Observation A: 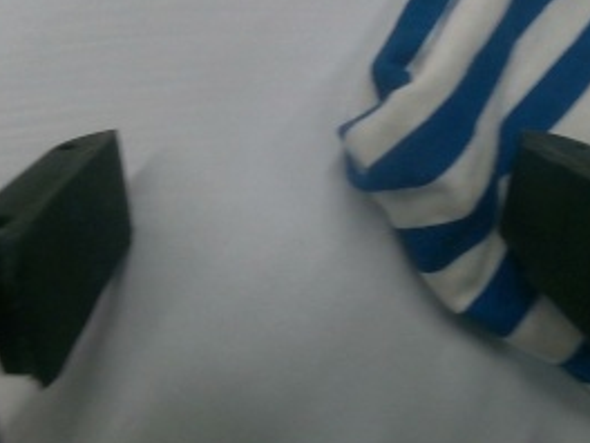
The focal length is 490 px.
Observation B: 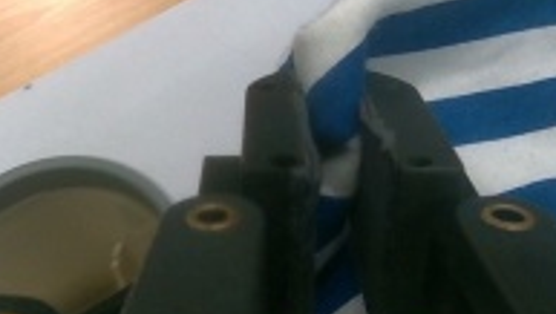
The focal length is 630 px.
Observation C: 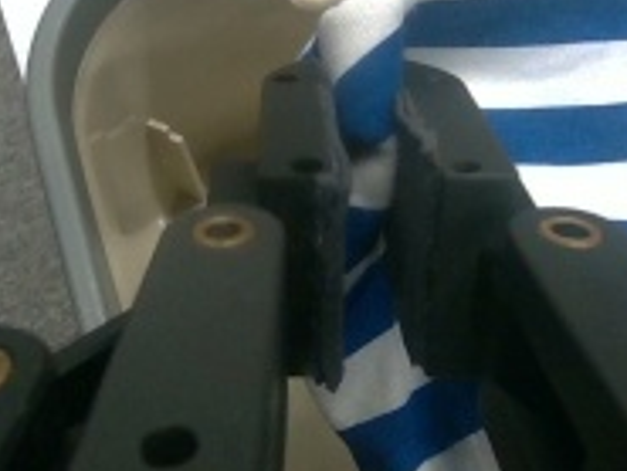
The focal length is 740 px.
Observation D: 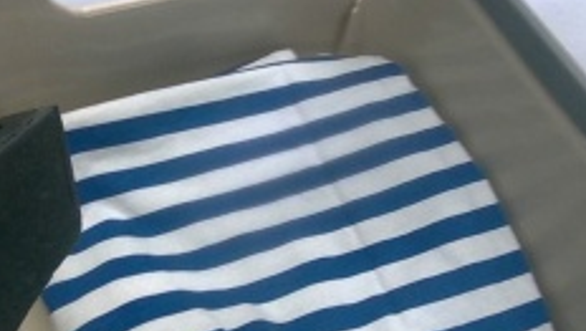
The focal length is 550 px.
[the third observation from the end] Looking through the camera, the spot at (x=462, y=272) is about 7.6 centimeters away.
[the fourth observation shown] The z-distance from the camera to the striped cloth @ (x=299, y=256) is 19.6 centimeters.
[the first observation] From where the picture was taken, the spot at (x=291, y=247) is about 10.2 centimeters away.
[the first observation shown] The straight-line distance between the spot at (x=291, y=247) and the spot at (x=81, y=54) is 6.8 centimeters.
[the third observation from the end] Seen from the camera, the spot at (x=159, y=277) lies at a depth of 6.8 centimeters.
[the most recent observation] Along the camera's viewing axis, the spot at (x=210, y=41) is 23.2 centimeters out.
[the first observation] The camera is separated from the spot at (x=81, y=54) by 11.2 centimeters.
